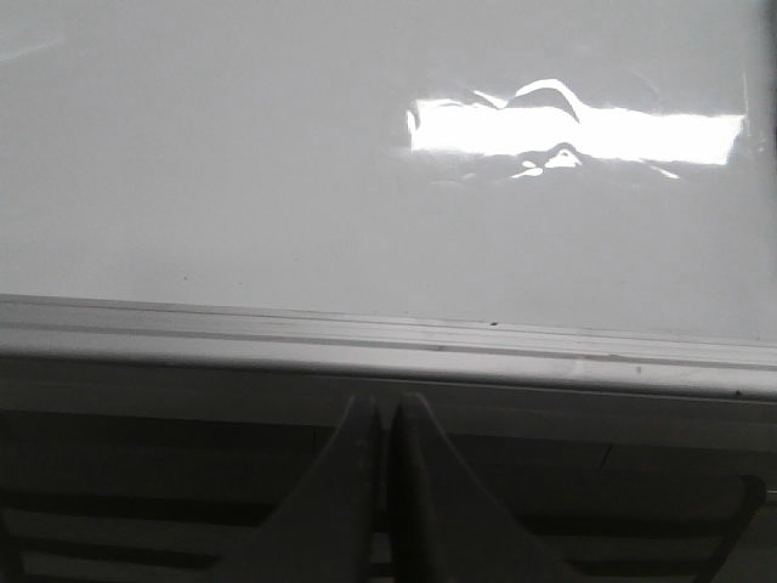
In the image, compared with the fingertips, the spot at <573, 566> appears lower.
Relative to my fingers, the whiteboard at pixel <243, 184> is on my left.
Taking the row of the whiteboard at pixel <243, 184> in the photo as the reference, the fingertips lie below it.
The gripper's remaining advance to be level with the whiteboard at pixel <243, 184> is 117 mm.
